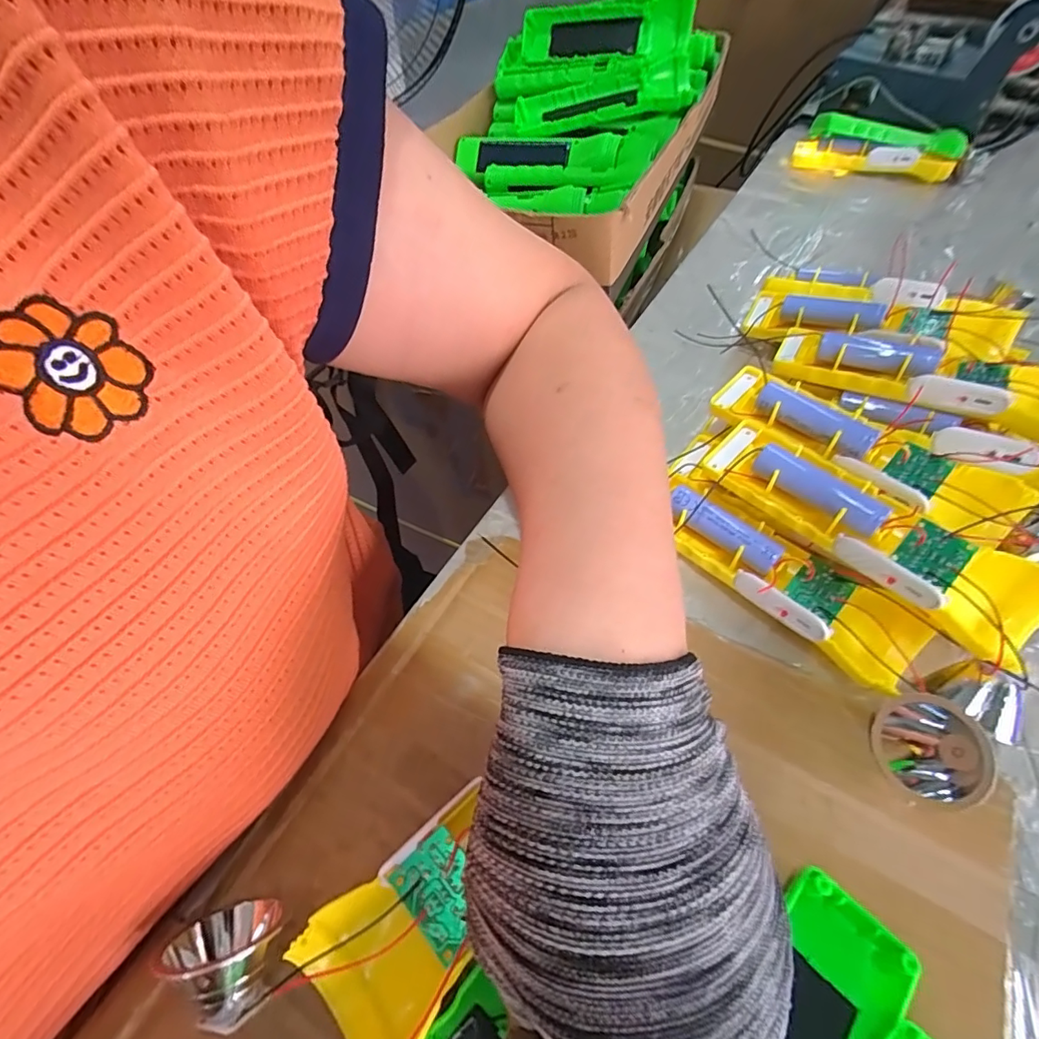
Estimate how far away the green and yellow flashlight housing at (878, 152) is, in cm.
55.7
